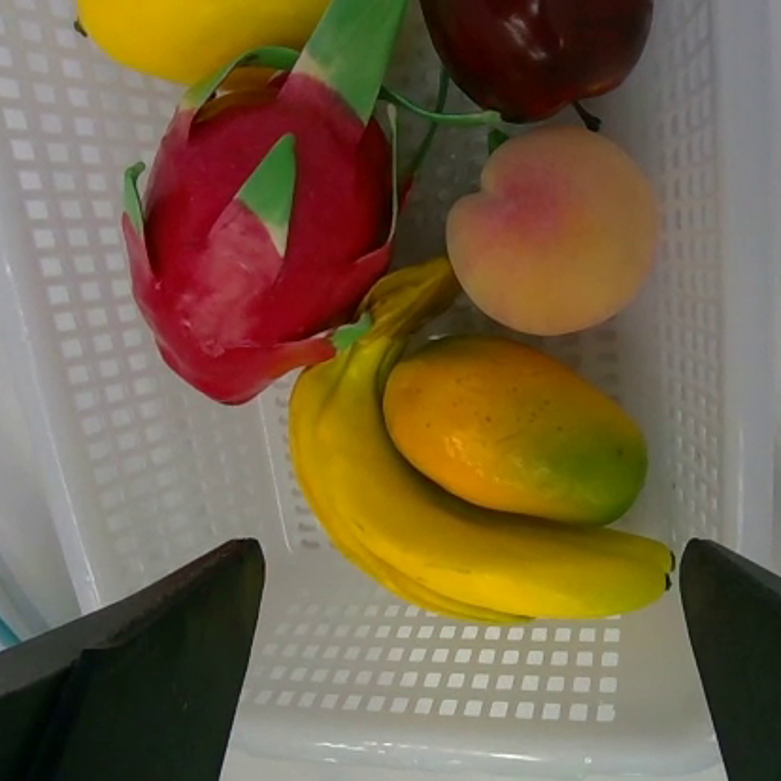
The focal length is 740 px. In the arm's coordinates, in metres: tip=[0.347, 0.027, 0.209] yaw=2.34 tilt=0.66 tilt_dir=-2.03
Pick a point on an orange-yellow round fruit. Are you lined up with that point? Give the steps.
Orange-yellow round fruit: at (489, 414)
Spot straight below the gripper: (564, 424)
Error right in the picture ~ -0.027 m
Error up in the picture ~ 0.004 m
Picture right, in the arm's axes = (cos(yaw), sin(yaw)) = (cos(2.34), sin(2.34)) = (-0.696, 0.718)
Picture up, in the arm's axes = (-sin(yaw), cos(yaw)) = (-0.718, -0.696)
Move = error right * picture right + error up * picture up = -0.027 * (-0.696, 0.718) + 0.004 * (-0.718, -0.696) = (0.016, -0.022) m
Goal = tip + move = (0.347, 0.027) + (0.016, -0.022) = (0.363, 0.005) m
Distance to move = sqrt(0.016**2 + (-0.022)**2) = 0.027 m
Lined up (within 0.02 m)? 0.027 >= 0.02, so no
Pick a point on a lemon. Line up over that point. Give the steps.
Lemon: at (170, 38)
Spot straight below the gripper: (564, 424)
Error right in the picture ~ -0.144 m
Error up in the picture ~ 0.138 m
Picture right, in the arm's axes = (cos(yaw), sin(yaw)) = (cos(2.34), sin(2.34)) = (-0.696, 0.718)
Picture up, in the arm's axes = (-sin(yaw), cos(yaw)) = (-0.718, -0.696)
Move = error right * picture right + error up * picture up = -0.144 * (-0.696, 0.718) + 0.138 * (-0.718, -0.696) = (0.001, -0.199) m
Goal = tip + move = (0.347, 0.027) + (0.001, -0.199) = (0.348, -0.172) m
Distance to move = sqrt(0.001**2 + (-0.199)**2) = 0.199 m
Already lined up (within 0.02 m)? 0.199 >= 0.02, so no
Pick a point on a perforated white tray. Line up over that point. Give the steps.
Perforated white tray: at (161, 472)
Spot straight below the gripper: (564, 424)
Error right in the picture ~ -0.176 m
Error up in the picture ~ -0.030 m
Picture right, in the arm's axes = (cos(yaw), sin(yaw)) = (cos(2.34), sin(2.34)) = (-0.696, 0.718)
Picture up, in the arm's axes = (-sin(yaw), cos(yaw)) = (-0.718, -0.696)
Move = error right * picture right + error up * picture up = -0.176 * (-0.696, 0.718) + (-0.030) * (-0.718, -0.696) = (0.144, -0.105) m
Goal = tip + move = (0.347, 0.027) + (0.144, -0.105) = (0.491, -0.078) m
Distance to move = sqrt(0.144**2 + (-0.105)**2) = 0.178 m
Already lined up (within 0.02 m)? 0.178 >= 0.02, so no
